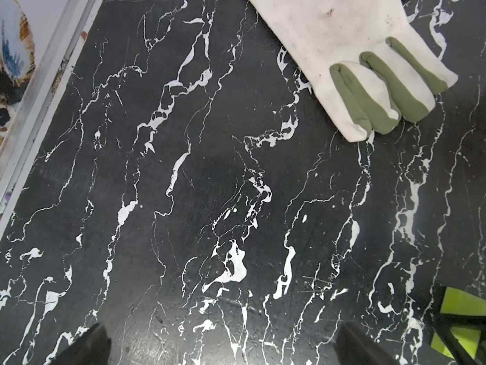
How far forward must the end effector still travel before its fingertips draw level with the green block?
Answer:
10.1 cm
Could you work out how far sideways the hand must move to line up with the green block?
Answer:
22.9 cm to the right
